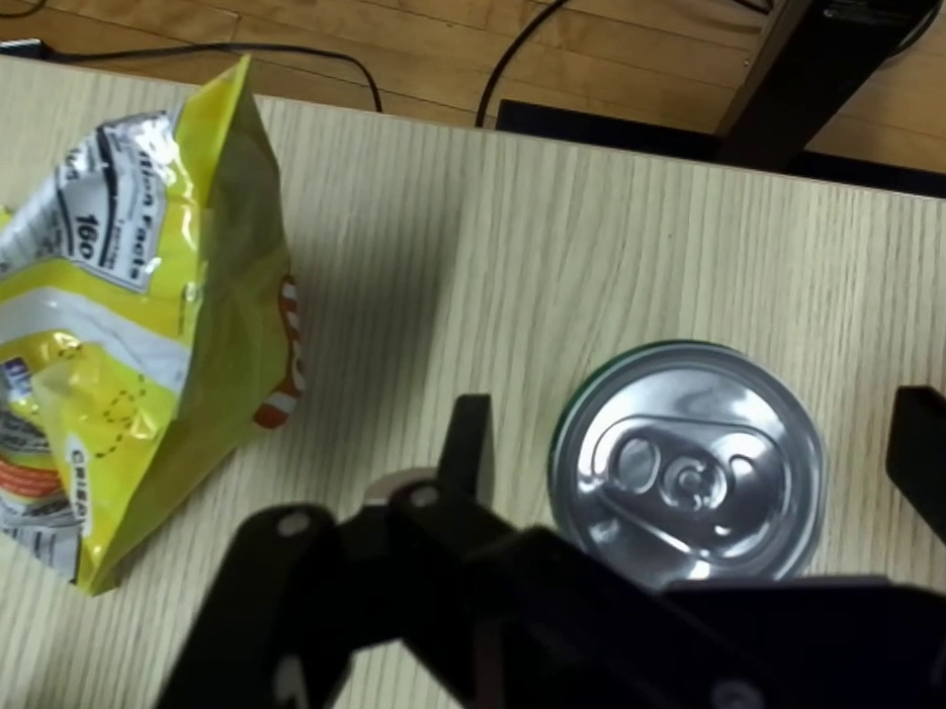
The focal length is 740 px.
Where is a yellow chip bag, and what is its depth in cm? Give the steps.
Location: (121, 334)
Opposite edges: (28, 199), (255, 435)
Apparent span = √((255 - 28)² + (435 - 199)²) = 327 px
Physical span ≈ 8.2 cm
Depth = focal length × physical span / apparent span = 740 × 8.2 / 327 = 18.6 cm
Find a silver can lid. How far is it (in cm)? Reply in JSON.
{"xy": [687, 467], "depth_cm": 14.4}
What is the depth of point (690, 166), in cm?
26.0
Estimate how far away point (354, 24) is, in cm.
107.5
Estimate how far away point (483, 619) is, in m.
0.10
